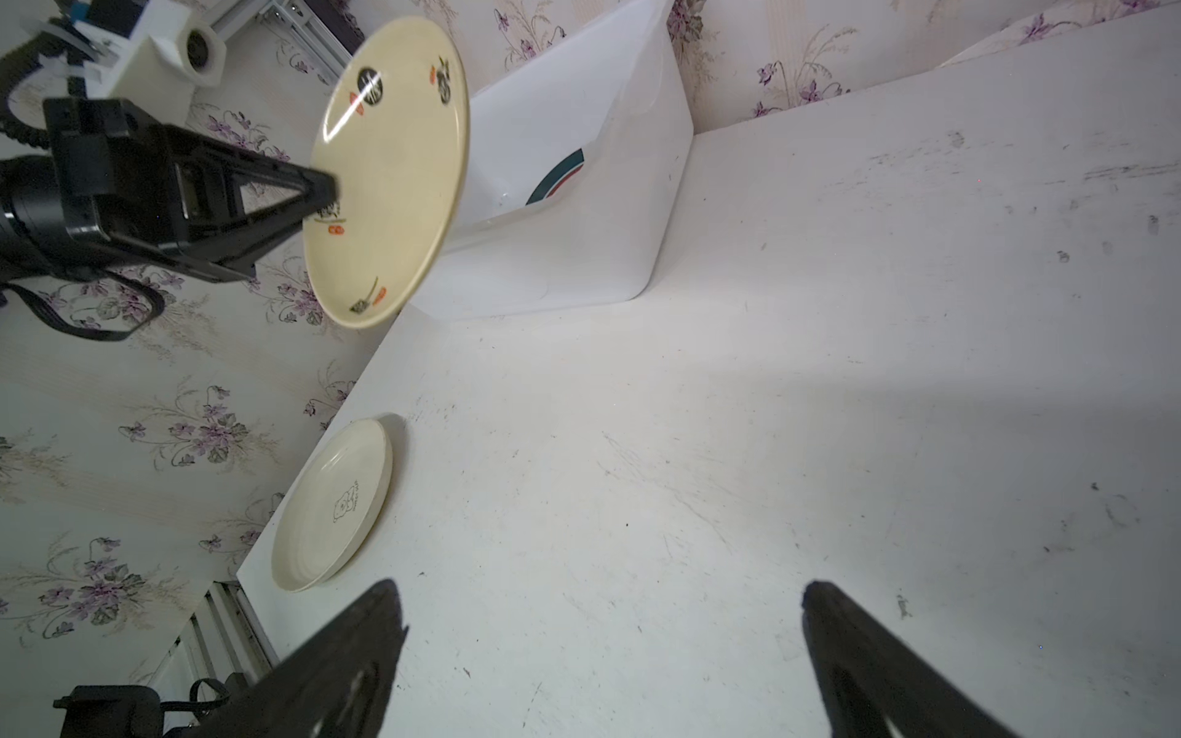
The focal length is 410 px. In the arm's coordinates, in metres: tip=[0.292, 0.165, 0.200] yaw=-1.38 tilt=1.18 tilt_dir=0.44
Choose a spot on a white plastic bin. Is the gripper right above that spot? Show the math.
White plastic bin: pixel (560, 252)
Spot straight below the gripper: (777, 664)
Error right in the picture ≈ -0.100 m
Error up in the picture ≈ 0.289 m
Picture right, in the arm's axes = (cos(yaw), sin(yaw)) = (cos(-1.38), sin(-1.38)) = (0.190, -0.982)
Picture up, in the arm's axes = (-sin(yaw), cos(yaw)) = (0.982, 0.190)
Move = error right × picture right + error up × picture up = -0.100 × (0.190, -0.982) + 0.289 × (0.982, 0.190) = (0.265, 0.153) m
New position = tip + move = (0.292, 0.165) + (0.265, 0.153) = (0.557, 0.318) m
Distance to move = √(0.265² + 0.153²) = 0.306 m
Lined up (within 0.02 m)? 0.306 ≥ 0.02, so no
